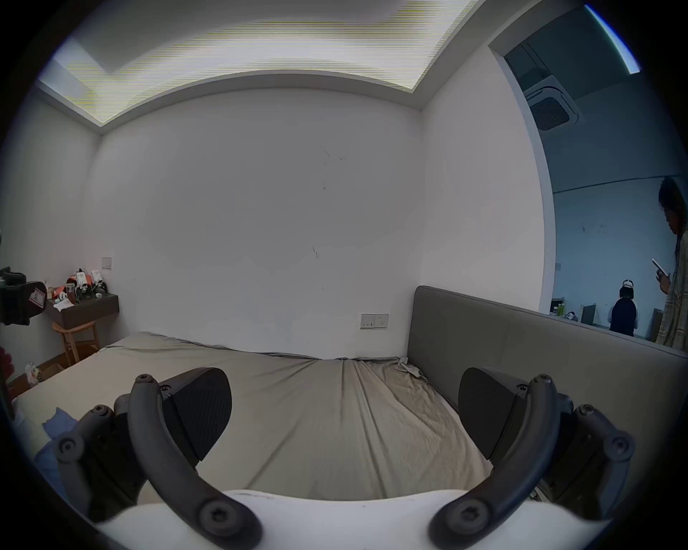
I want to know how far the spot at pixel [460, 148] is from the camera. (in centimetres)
85.0 centimetres

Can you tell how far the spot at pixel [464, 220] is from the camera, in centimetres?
87.9 centimetres

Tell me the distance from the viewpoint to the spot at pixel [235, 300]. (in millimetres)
1113 millimetres

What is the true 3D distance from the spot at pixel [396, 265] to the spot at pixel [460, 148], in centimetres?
80.4 centimetres

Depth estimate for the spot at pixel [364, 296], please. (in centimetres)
122.8 centimetres

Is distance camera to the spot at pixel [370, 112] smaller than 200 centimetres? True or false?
true

